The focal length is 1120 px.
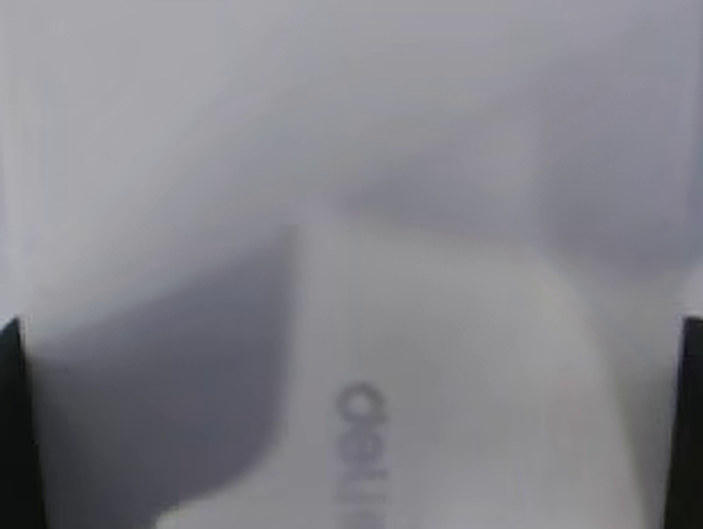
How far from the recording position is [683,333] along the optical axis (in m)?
0.11

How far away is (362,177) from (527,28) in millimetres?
20

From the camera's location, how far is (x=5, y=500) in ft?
0.32

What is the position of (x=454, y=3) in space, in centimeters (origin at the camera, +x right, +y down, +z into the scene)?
(0.9, -2.3, 9.9)

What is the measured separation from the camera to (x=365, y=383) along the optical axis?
4.30 inches

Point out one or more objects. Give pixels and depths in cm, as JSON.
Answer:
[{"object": "eraser", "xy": [337, 26], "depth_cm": 9.9}]

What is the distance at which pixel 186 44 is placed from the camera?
0.322ft

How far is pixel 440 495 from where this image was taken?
0.11 m

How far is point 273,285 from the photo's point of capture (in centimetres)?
10.5

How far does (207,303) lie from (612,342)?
39mm

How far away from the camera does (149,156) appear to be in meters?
0.10

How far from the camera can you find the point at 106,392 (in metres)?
0.11

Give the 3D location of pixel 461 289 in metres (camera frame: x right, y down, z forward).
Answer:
(0.010, 0.002, 0.106)

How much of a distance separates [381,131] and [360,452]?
32 mm
